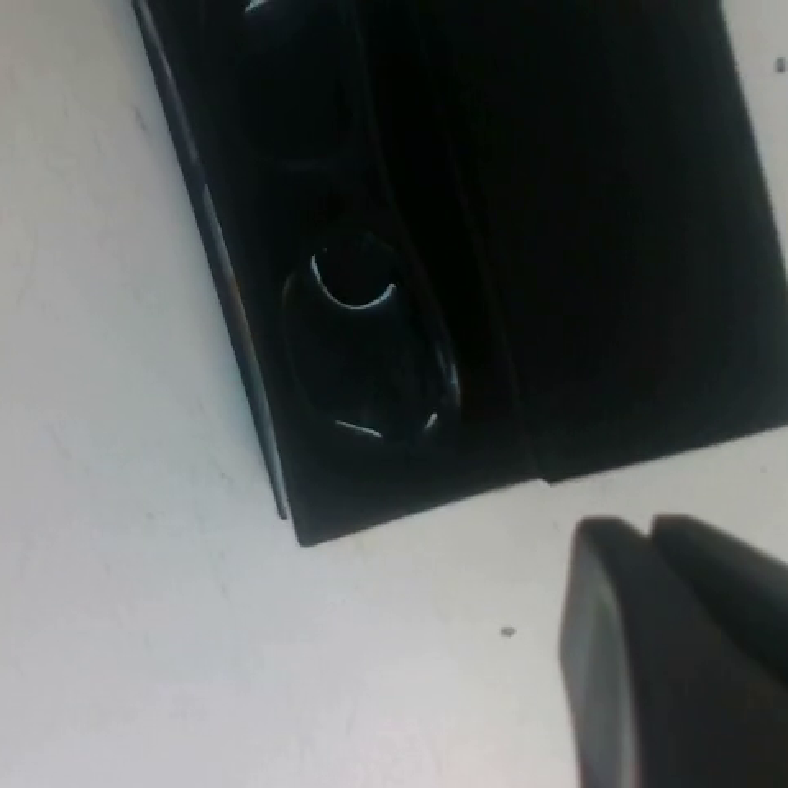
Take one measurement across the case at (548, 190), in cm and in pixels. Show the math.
Physical size: about 13.5 cm
Opposite edges: (212, 275), (753, 140)
Size in the image = sqrt((753 - 212)^2 + (275 - 140)^2) = 558 px
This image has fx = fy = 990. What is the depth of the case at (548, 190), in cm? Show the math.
Depth = focal length * physical size / size in the image = 990 * 13.5 / 558 = 24.0 cm
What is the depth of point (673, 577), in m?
0.100
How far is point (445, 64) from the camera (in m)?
0.229
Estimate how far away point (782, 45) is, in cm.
25.0
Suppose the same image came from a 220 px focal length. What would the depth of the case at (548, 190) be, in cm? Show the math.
Depth = focal length * physical size / size in the image = 220 * 13.5 / 558 = 5.3 cm
